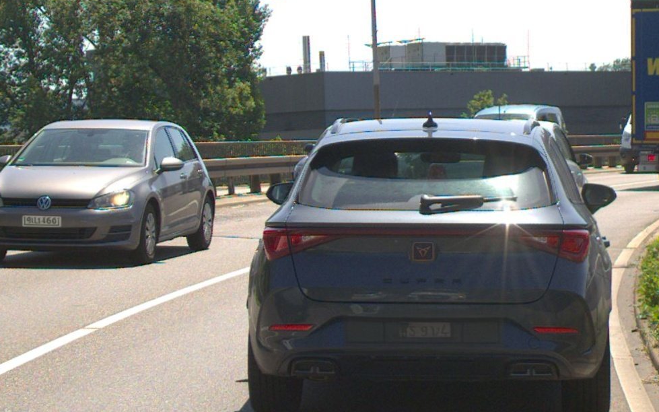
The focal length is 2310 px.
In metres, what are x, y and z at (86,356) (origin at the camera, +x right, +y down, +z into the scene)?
(-1.49, 0.92, 14.16)

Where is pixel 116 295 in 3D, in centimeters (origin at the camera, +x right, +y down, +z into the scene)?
(-174, 72, 1883)

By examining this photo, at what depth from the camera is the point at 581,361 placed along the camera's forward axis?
10044 millimetres

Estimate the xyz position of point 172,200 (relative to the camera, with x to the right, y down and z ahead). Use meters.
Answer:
(-1.59, -0.06, 23.36)

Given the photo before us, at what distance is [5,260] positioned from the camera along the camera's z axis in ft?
76.8

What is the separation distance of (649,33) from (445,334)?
38960 millimetres

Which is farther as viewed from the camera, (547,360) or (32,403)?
(32,403)

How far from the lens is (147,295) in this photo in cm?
1886

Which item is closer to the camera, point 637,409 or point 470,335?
point 470,335

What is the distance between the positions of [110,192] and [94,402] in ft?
37.1

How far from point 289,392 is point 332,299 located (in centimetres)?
88

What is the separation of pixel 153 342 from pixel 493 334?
5.76 metres

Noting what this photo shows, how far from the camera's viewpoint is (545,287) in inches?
390

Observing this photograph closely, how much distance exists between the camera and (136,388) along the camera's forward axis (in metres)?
12.6

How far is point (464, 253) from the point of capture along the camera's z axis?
9.91 meters

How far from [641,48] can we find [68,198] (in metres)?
27.5

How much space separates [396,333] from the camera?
32.8 feet

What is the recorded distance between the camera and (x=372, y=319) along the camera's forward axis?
9.92 metres

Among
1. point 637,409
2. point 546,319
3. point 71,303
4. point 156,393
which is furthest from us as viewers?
point 71,303

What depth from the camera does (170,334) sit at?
15.6 m

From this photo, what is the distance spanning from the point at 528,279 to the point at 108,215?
13241mm

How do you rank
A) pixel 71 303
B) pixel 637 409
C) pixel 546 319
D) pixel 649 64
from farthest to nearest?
1. pixel 649 64
2. pixel 71 303
3. pixel 637 409
4. pixel 546 319

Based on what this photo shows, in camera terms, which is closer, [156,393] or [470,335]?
[470,335]
